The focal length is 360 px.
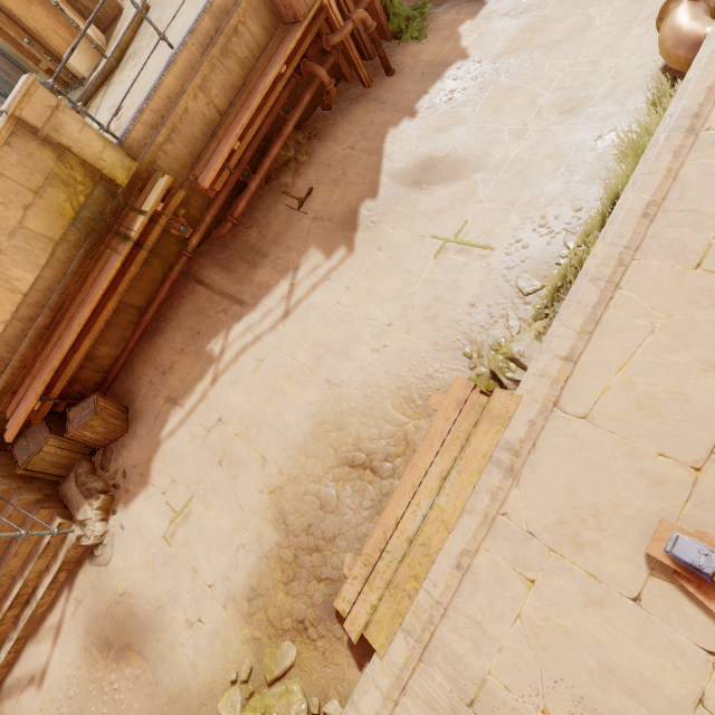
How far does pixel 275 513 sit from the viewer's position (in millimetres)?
4637

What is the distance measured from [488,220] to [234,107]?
5.01 m

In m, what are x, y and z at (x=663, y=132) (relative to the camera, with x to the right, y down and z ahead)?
(3.07, -2.26, 3.59)

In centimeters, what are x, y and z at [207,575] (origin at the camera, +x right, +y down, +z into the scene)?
(-196, 285, 466)

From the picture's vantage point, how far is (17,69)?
360 inches

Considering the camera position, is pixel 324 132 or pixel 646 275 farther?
pixel 324 132

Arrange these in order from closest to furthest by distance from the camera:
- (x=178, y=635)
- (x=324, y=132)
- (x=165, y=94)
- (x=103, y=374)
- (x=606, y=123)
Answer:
(x=178, y=635) → (x=606, y=123) → (x=165, y=94) → (x=103, y=374) → (x=324, y=132)

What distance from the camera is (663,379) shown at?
2971mm

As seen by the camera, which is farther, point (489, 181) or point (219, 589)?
point (489, 181)

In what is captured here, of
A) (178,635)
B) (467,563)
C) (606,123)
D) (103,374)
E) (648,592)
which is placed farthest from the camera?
(103,374)

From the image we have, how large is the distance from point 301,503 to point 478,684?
2460 mm

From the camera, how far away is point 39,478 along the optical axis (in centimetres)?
588

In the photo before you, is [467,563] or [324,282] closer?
[467,563]

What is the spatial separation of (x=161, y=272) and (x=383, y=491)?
575 centimetres

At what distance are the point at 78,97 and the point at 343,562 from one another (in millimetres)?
10484

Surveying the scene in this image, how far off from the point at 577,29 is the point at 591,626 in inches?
363

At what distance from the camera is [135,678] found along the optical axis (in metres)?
4.37

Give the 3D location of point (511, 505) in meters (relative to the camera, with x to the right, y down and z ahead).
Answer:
(1.38, 1.33, 3.20)

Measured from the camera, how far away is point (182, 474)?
539 cm

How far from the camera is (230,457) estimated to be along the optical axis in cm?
525

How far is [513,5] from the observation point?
7.47 meters

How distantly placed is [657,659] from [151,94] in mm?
8932

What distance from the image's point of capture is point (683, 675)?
2.40m
